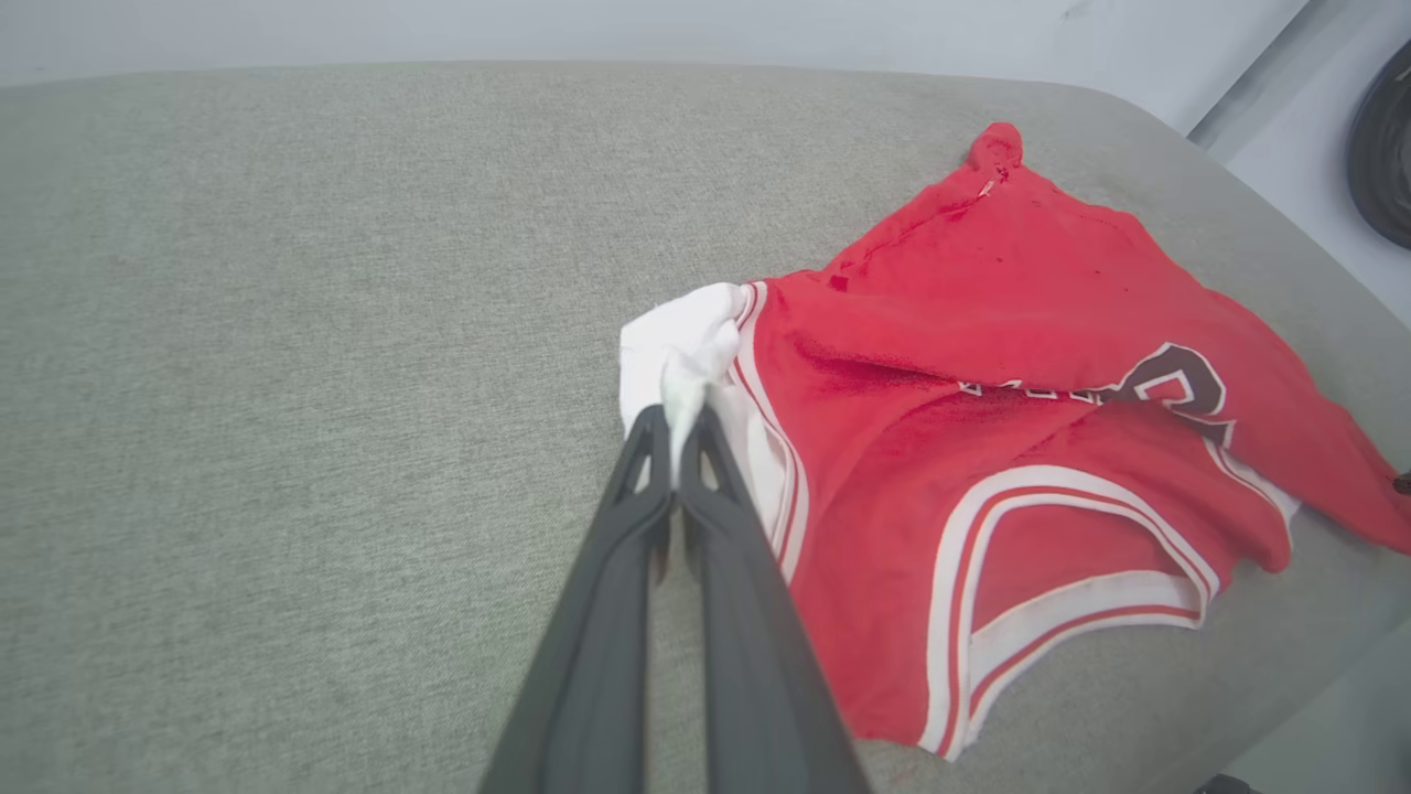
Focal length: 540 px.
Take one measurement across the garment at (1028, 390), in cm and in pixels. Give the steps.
Physical size ≈ 24.0 cm
Opposite edges: (936, 184), (1133, 623)
Apparent size = √((1133 - 936)² + (623 - 184)²) = 481 px
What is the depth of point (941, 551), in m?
0.20
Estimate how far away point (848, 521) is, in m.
0.20
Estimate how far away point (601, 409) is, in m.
0.21
